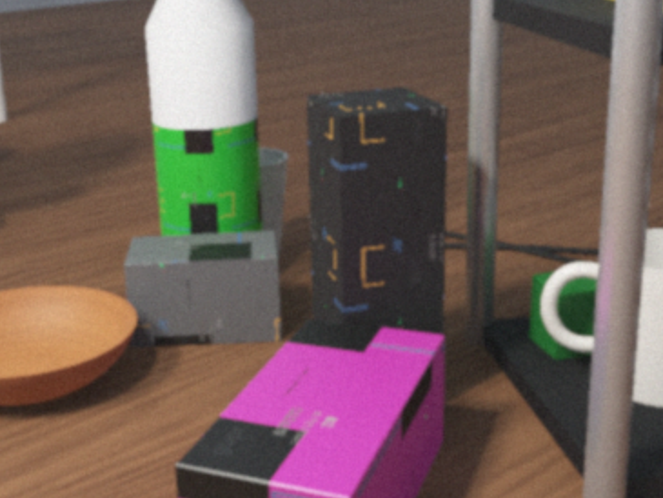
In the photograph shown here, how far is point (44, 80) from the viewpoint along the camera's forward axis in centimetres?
198.3

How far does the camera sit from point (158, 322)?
2.545ft

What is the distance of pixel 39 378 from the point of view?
64.9cm

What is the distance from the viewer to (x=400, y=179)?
0.63 meters

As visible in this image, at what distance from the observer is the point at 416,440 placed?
575mm

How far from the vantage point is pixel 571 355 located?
2.354 feet

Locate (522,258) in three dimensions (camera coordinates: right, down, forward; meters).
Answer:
(0.175, 0.009, 0.957)

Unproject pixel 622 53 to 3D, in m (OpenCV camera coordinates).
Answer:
(0.136, -0.092, 0.490)

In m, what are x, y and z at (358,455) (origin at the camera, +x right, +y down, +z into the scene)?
(0.013, 0.099, 0.491)

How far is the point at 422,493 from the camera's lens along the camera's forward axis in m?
0.59

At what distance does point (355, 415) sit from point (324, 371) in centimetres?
5.3

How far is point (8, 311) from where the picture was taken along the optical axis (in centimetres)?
78.2

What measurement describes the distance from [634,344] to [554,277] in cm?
14.2

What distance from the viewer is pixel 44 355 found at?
762 mm
